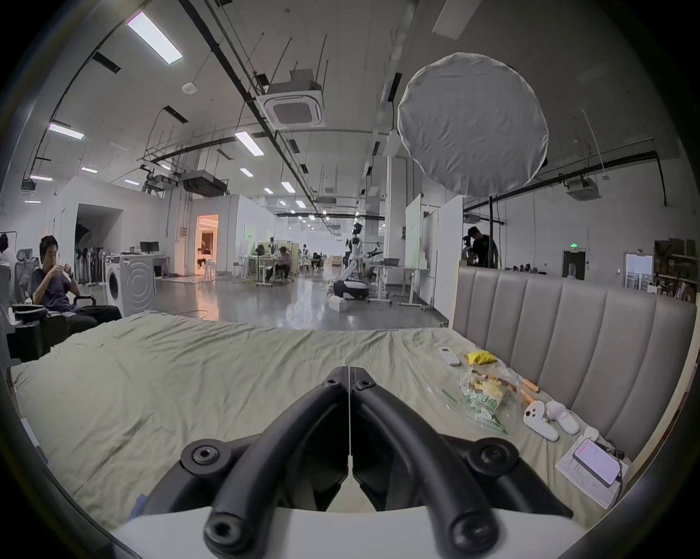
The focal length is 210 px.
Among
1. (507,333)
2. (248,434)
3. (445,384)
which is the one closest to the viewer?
(248,434)

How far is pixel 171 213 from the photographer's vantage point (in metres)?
5.208

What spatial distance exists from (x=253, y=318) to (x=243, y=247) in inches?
192.05

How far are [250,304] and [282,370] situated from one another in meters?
3.293

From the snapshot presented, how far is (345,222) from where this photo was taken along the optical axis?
719.4 cm

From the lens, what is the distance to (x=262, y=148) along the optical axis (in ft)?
14.027

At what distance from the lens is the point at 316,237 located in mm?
7292

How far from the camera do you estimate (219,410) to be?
37.1cm

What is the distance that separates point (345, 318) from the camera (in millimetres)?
2975

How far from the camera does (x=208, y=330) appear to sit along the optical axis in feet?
2.784

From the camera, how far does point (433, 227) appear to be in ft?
11.646

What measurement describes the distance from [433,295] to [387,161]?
4941mm

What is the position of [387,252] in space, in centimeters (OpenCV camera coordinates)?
(103.4, -74.0, 569.9)

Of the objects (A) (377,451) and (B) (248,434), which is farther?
(B) (248,434)

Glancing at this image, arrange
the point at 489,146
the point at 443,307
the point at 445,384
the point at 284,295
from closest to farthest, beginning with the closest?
the point at 445,384, the point at 489,146, the point at 443,307, the point at 284,295

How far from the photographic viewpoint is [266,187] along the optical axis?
23.347 ft

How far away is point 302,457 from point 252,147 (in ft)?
18.067

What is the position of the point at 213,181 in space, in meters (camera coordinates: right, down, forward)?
(-4.489, -3.226, 5.426)

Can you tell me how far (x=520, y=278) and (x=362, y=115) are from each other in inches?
233.26

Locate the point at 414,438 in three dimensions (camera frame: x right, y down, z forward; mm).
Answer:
(20, 50, 51)

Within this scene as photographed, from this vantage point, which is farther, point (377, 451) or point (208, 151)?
point (208, 151)

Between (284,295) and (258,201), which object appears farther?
(258,201)

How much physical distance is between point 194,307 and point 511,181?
13.996ft
